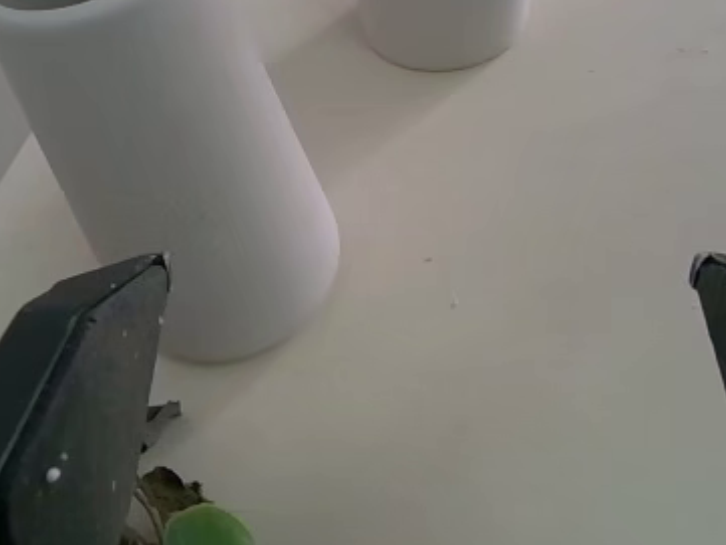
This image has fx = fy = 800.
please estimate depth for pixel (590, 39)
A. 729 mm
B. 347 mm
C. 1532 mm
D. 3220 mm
B
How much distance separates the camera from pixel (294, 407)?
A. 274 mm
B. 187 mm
A
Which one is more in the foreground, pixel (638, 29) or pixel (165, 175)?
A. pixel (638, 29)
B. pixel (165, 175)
B
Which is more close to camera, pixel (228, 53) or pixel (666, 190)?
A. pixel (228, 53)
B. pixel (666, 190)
A
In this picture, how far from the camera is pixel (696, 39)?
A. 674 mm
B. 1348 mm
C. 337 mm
C
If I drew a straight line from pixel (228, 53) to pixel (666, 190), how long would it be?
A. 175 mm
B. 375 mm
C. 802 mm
A
